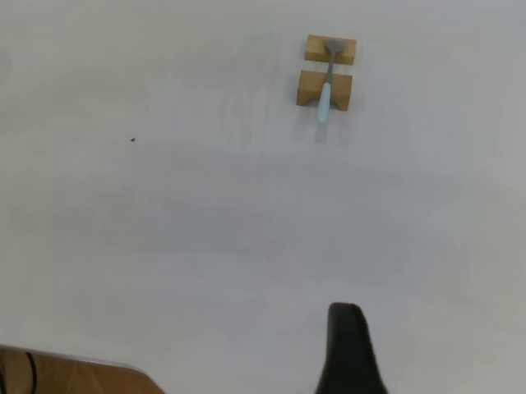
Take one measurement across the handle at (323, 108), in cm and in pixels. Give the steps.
Actual size ≈ 4.9 cm
Endpoints: (321, 124), (327, 82)
Size in pixels = √((327 − 321)² + (124 − 82)²) = 42 px
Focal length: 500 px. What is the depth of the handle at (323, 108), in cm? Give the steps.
Distance from the camera = focal length × actual size / size in pixels = 500 × 4.9 / 42 = 58.3 cm
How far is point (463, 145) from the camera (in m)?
0.566
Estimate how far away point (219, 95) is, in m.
0.599
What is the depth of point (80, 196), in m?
0.530
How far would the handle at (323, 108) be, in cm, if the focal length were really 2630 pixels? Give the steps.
Distance from the camera = focal length × actual size / size in pixels = 2630 × 4.9 / 42 = 306.8 cm
